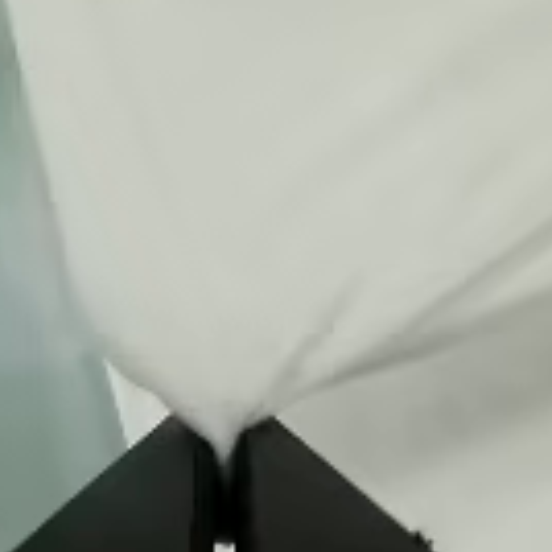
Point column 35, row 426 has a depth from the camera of 23.5 cm.
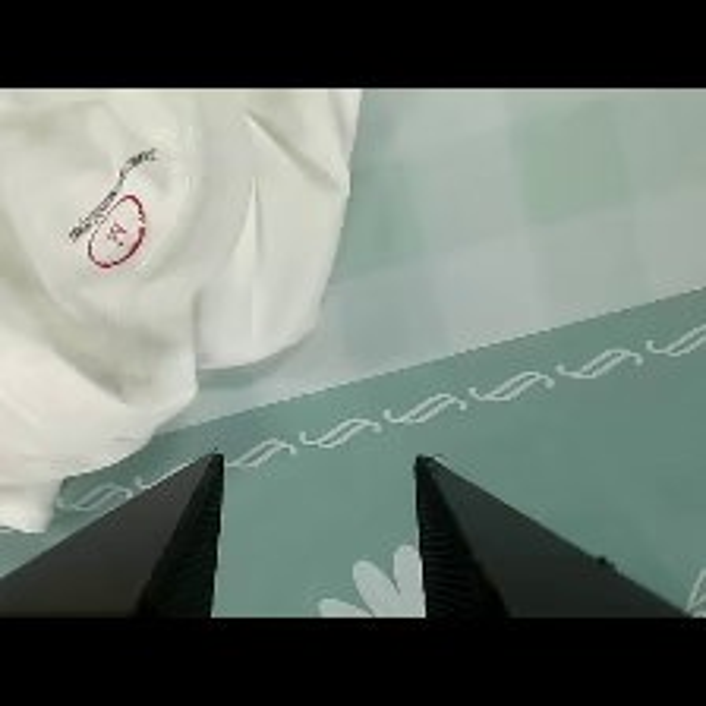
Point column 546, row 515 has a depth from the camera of 30.7 cm.
